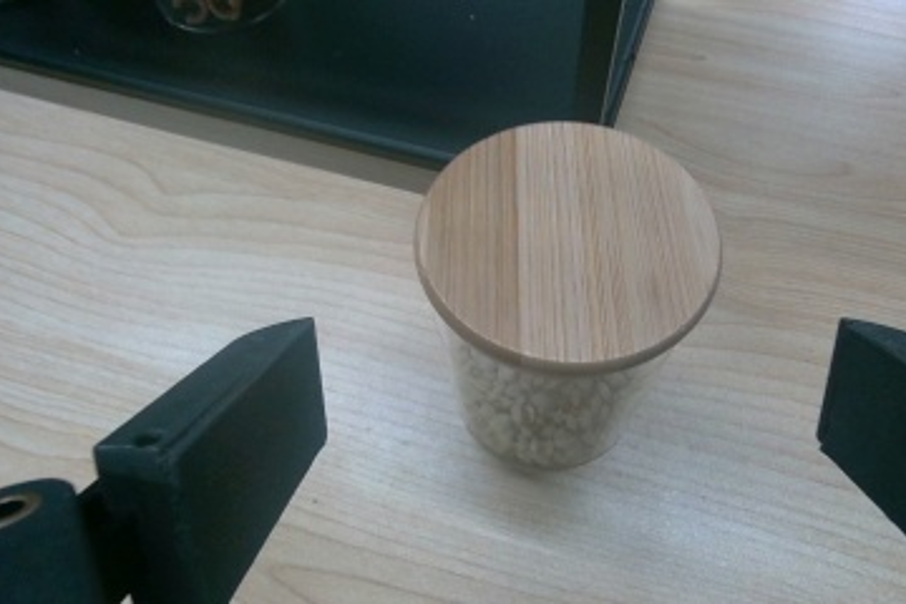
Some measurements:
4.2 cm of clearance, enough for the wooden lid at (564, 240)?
Nope
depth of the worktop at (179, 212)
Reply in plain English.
The worktop at (179, 212) sits about 23.1 cm away.
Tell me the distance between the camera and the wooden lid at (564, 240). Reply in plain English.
11.9 cm.
